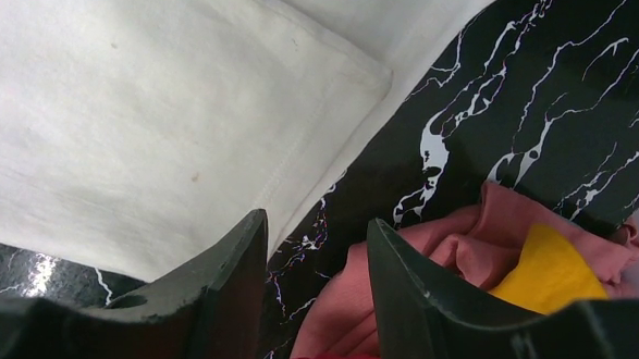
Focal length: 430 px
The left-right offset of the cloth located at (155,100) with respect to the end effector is 6 centimeters to the left.
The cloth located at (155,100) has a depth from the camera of 17 centimeters.
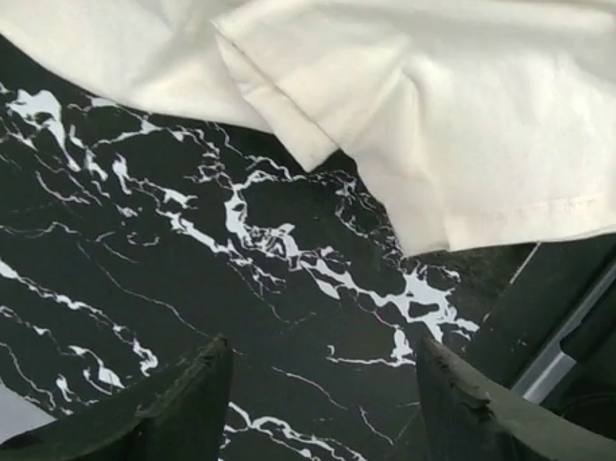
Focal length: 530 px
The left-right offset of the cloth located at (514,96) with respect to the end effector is 8 centimeters to the right.
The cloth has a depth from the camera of 23 centimeters.
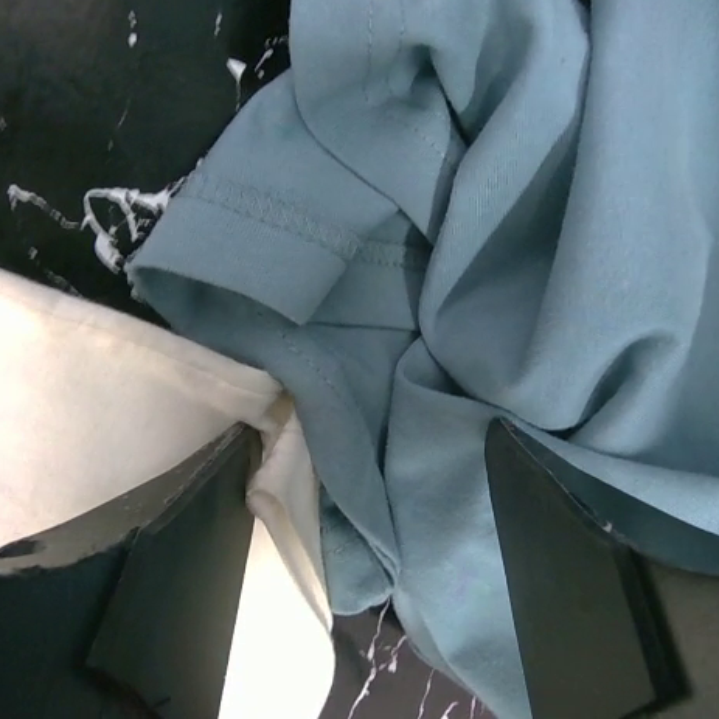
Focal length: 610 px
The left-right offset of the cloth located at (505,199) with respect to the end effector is 3 centimeters to the right.
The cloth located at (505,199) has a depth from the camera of 14 centimeters.
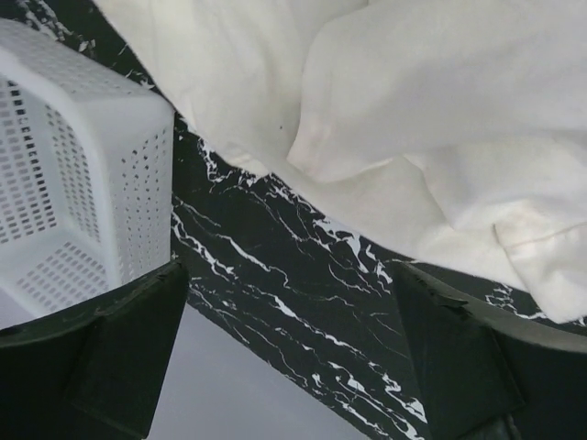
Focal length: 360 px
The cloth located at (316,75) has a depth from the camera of 21 centimeters.
